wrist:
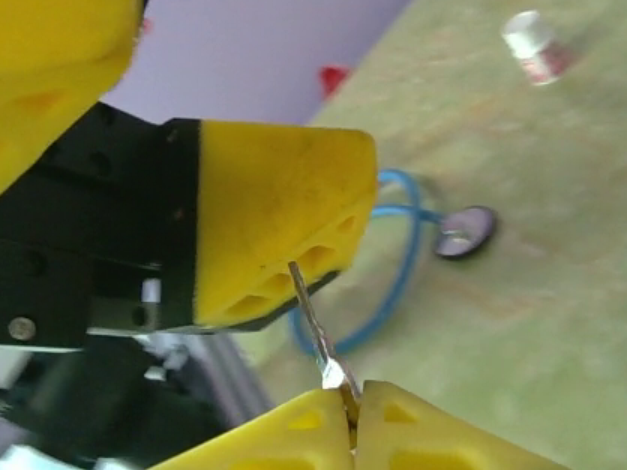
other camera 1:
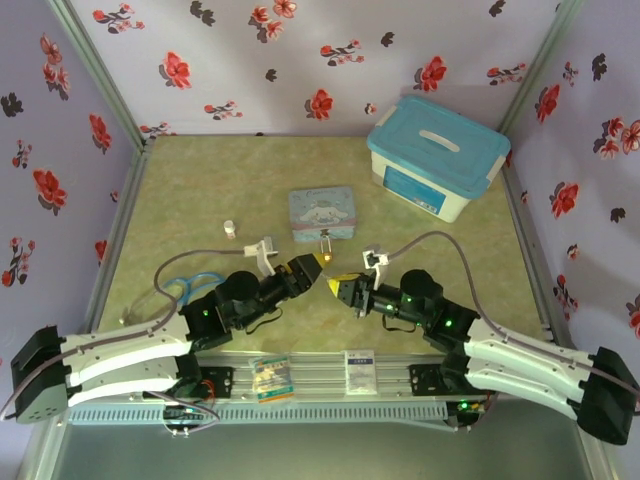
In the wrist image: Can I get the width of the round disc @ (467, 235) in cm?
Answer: 4.5 centimetres
